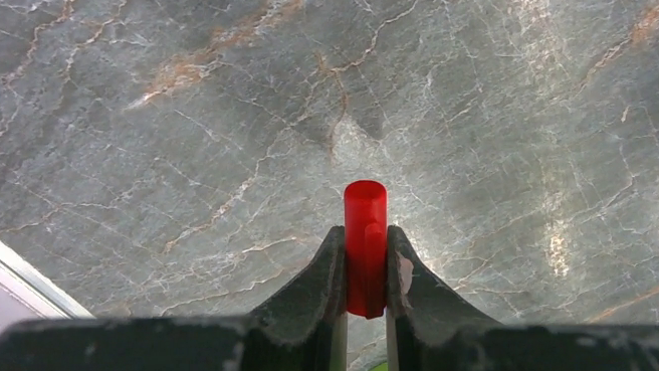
Prompt: Quick sanity check: is the red marker cap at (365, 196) closer than 1.2in to the end effector tips?
(A) No
(B) Yes
Response: A

